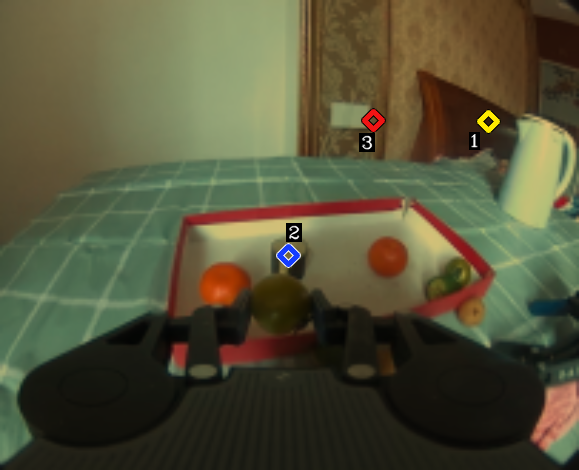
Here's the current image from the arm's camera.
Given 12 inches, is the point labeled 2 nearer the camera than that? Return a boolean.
true
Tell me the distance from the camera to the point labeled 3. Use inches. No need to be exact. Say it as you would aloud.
thirty-seven inches
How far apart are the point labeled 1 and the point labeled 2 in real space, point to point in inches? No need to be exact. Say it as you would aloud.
seventy inches
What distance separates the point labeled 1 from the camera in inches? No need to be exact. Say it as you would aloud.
forty-eight inches
